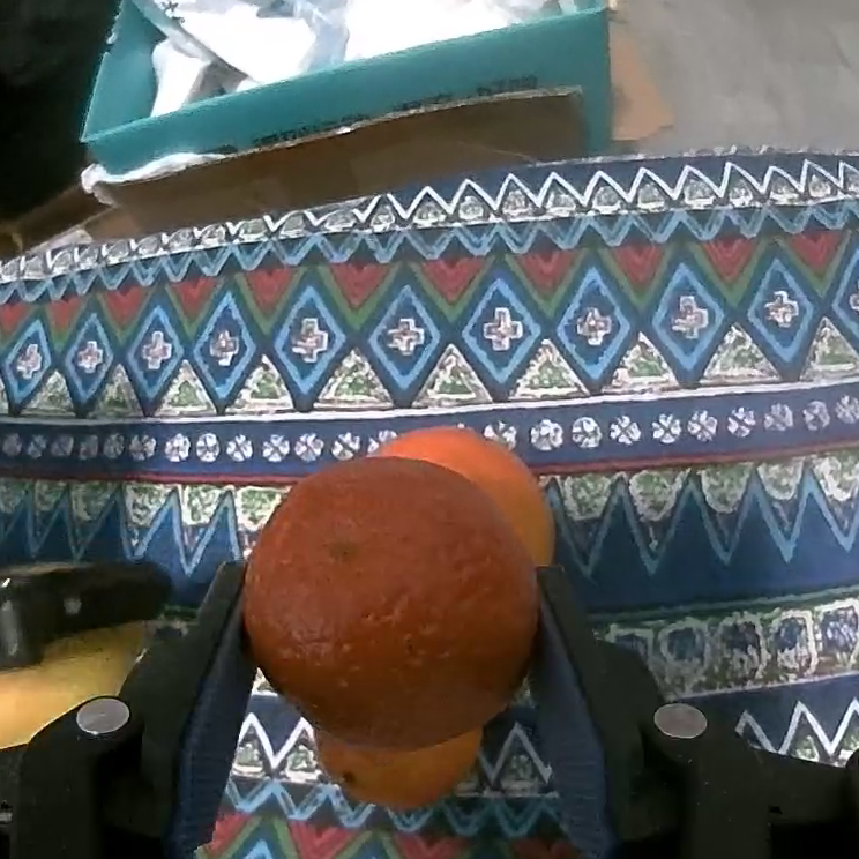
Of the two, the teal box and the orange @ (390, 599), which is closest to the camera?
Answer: the orange
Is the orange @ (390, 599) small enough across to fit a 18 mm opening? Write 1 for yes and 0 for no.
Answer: 0
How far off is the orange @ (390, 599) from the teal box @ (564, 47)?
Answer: ~397 mm
